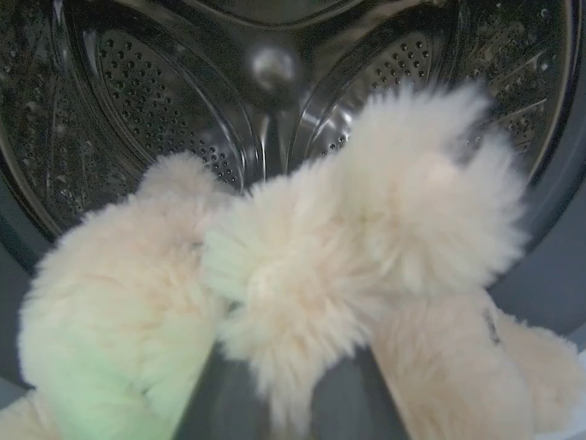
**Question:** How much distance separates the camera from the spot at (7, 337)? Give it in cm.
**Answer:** 12 cm

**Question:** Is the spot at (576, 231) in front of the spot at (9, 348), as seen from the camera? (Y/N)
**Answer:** N

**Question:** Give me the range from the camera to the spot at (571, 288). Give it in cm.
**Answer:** 16 cm

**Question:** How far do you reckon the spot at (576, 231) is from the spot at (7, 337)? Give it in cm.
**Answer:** 29 cm

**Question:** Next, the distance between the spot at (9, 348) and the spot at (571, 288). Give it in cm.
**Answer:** 28 cm

